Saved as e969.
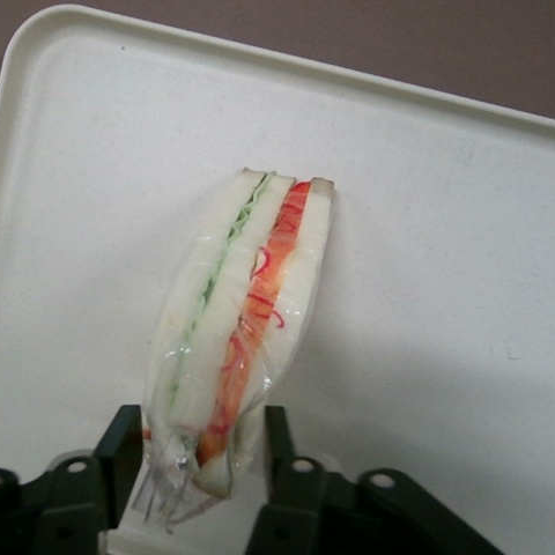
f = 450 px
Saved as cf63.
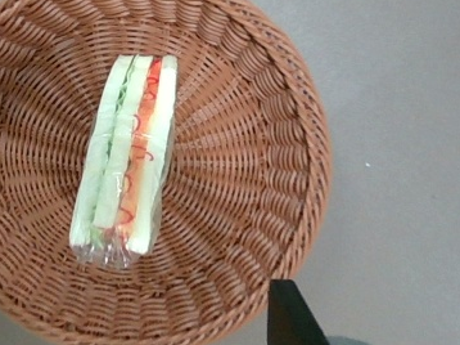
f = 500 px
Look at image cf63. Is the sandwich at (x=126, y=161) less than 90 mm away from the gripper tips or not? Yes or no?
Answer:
no
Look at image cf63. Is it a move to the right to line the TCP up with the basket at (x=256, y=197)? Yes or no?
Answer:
yes
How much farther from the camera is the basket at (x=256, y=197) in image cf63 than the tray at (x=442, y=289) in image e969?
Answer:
182 mm
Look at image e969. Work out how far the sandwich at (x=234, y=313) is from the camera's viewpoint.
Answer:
approx. 151 mm
